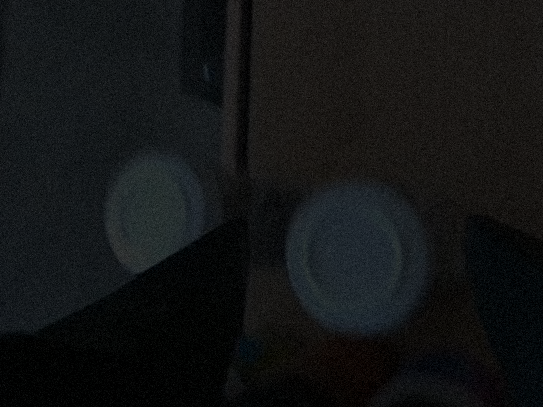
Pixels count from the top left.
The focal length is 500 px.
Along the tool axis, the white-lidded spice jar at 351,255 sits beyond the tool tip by 3.2 cm.
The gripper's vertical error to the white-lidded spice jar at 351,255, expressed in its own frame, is 2.4 cm down.
